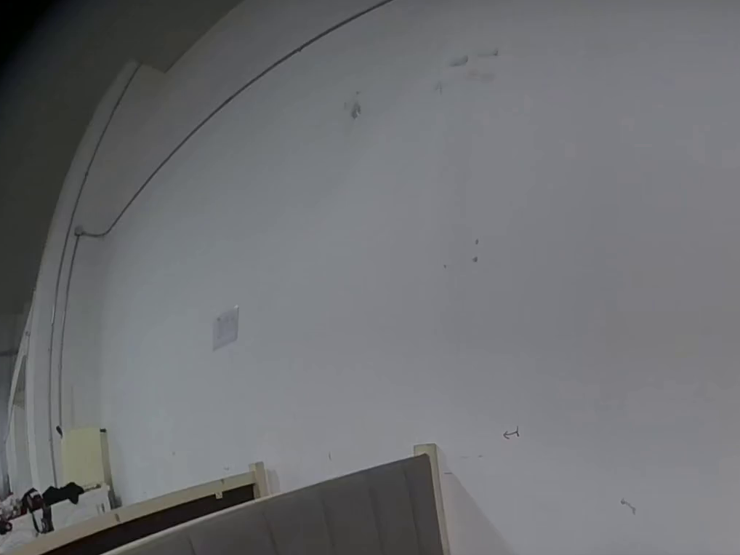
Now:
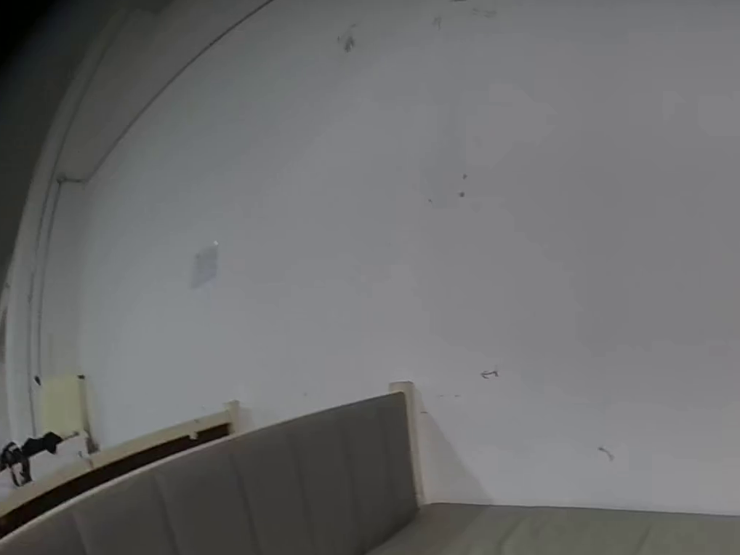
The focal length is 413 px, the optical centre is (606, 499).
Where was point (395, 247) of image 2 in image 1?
[412, 312]
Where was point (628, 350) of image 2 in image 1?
[644, 404]
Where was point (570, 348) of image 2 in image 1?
[588, 405]
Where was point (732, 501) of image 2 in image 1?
out of view
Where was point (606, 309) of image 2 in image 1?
[620, 365]
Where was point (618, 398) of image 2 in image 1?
[637, 452]
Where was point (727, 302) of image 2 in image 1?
[735, 350]
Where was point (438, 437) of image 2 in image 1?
[463, 497]
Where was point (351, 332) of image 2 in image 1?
[373, 395]
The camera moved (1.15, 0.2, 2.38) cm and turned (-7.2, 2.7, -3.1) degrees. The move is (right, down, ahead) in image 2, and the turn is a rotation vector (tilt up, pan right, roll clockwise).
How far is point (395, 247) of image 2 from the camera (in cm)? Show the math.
Match in image 1: (412, 312)
Lens distortion: too large to triangulate
Estimated depth ≈ 98.2 cm
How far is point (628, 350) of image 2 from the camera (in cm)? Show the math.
Match in image 1: (644, 404)
Lens distortion: small
With the camera's turn undone = (644, 404) rotated by (7.2, -2.7, 3.1) degrees = (632, 350)
Disparity in x = 632 − 628 = 4 px, too small to triangulate
Estimated depth ≈ 103.9 cm
